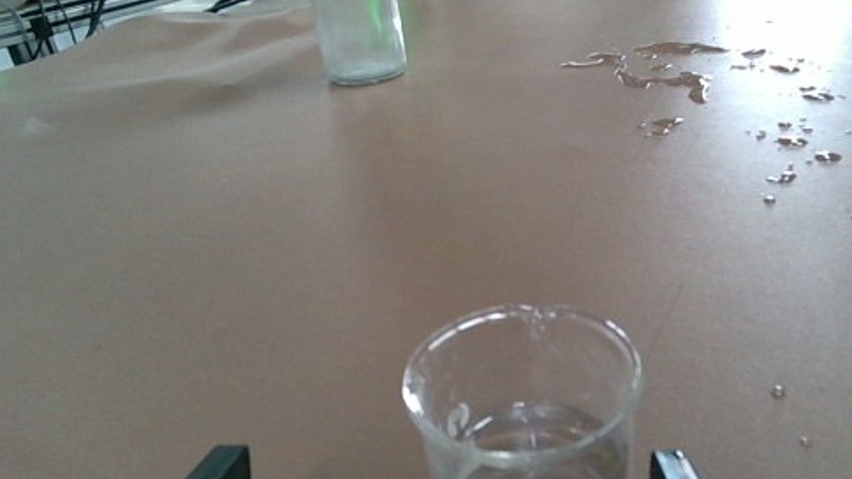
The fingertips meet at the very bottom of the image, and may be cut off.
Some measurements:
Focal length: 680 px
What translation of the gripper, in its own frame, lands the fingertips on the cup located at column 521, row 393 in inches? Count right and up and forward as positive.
[+0.7, +0.1, +1.5]

